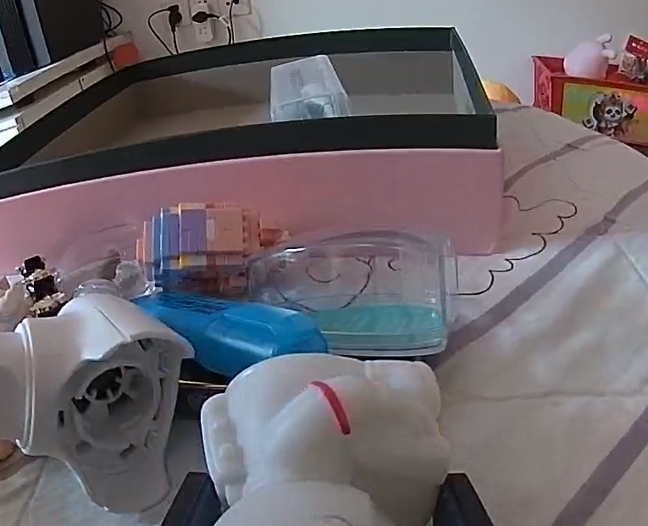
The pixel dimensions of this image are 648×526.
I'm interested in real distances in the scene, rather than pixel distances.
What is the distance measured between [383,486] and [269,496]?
2.5cm

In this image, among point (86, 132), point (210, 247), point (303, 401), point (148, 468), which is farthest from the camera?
point (86, 132)

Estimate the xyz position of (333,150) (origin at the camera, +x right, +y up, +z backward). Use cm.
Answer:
(0.3, 4.3, -19.6)

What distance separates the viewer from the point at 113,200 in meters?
0.219

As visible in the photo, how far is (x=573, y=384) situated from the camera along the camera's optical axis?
0.143m

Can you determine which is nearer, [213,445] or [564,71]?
[213,445]

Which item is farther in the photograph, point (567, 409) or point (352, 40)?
point (352, 40)

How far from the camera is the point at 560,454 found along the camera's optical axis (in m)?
0.123

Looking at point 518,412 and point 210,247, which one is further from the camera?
point 210,247

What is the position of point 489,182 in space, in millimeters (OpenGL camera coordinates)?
(62, 32, -191)

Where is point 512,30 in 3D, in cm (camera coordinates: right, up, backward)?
(47.8, 62.5, -120.7)

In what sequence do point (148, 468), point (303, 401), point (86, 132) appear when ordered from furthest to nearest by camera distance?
1. point (86, 132)
2. point (148, 468)
3. point (303, 401)

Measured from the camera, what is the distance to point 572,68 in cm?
109.5

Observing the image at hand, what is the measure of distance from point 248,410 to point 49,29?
4.349 feet

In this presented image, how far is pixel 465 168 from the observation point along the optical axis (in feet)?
0.622

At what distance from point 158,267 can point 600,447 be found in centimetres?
15.4

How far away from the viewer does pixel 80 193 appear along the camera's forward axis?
22.0 cm

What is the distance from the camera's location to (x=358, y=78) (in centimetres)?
40.0

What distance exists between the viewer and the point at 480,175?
0.190 meters

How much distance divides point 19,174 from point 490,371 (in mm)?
226

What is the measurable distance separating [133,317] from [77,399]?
0.026 metres

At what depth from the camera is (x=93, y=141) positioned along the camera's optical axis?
1.215 feet

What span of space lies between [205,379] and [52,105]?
1169 millimetres
